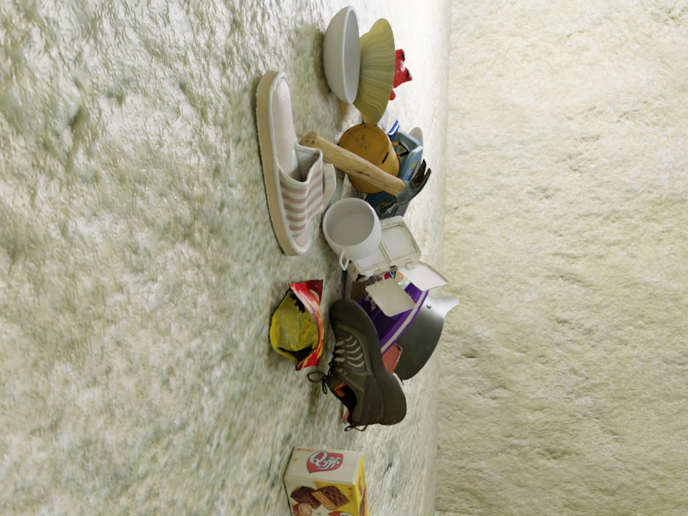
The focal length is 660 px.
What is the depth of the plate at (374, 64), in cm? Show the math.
Edge pixels: (381, 18), (370, 123)
Physical span ~ 18.6 cm
Apparent span = sqrt((381 - 370)**2 + (123 - 18)**2) = 106 px
Distance = focal length * physical span / apparent span = 660 * 18.6 / 106 = 115.8 cm
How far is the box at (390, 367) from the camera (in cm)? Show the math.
Edge pixels: (398, 345), (398, 422)
Physical span ~ 15.2 cm
Apparent span = 422 - 345 = 77 px
Distance = focal length * physical span / apparent span = 660 * 15.2 / 77 = 130.3 cm
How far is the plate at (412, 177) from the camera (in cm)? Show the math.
Edge pixels: (405, 132), (402, 216)
Physical span ~ 17.6 cm
Apparent span = sqrt((405 - 402)**2 + (216 - 132)**2) = 84 px
Distance = focal length * physical span / apparent span = 660 * 17.6 / 84 = 138.3 cm
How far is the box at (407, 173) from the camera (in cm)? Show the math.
Edge pixels: (417, 127), (384, 219)
Physical span ~ 19.0 cm
Apparent span = sqrt((417 - 384)**2 + (219 - 127)**2) = 98 px
Distance = focal length * physical span / apparent span = 660 * 19.0 / 98 = 128.0 cm
